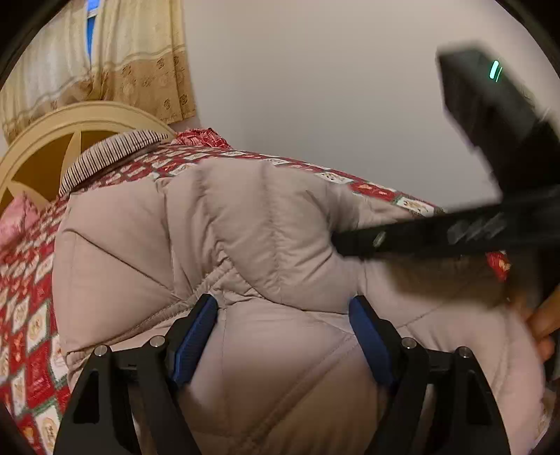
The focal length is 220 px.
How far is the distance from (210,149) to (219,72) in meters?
1.32

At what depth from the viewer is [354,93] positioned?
0.96 meters

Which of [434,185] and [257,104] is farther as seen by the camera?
[257,104]

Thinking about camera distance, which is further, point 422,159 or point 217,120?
point 217,120

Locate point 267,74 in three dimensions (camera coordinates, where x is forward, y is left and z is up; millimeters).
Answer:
(1217, 81, 1214)

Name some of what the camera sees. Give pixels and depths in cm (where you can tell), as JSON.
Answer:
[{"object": "beige quilted puffer jacket", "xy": [245, 238]}, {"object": "cream headboard", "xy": [70, 123]}, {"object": "striped pillow", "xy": [112, 154], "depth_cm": 68.7}, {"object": "pink pillow", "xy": [18, 221]}, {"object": "plain wall", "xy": [315, 88], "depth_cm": 108.6}]

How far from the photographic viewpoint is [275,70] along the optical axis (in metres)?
1.17

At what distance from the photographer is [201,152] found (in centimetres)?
58.8

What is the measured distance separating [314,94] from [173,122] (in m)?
0.99

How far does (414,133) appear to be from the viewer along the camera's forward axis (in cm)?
87.4

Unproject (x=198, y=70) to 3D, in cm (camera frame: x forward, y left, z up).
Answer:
(117.6, 60.5, 130.9)

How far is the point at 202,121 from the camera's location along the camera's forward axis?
1.44 metres

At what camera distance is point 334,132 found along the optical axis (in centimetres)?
121.6

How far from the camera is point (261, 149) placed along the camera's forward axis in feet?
5.62

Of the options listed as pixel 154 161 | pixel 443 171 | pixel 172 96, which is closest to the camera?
pixel 154 161

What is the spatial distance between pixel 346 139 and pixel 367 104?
0.28 meters

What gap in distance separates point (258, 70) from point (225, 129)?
1.924 ft

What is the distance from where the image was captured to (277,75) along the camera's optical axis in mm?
1185
